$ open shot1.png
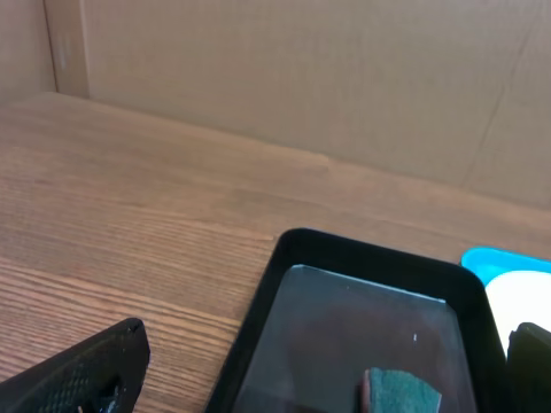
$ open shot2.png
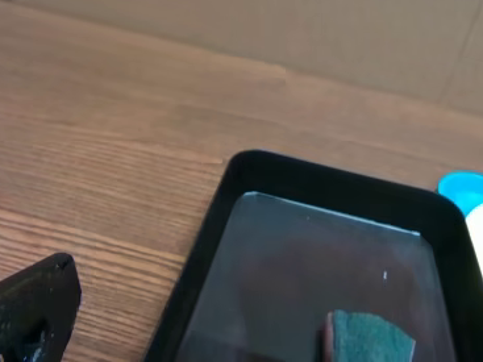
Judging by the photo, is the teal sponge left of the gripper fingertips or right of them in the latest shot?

right

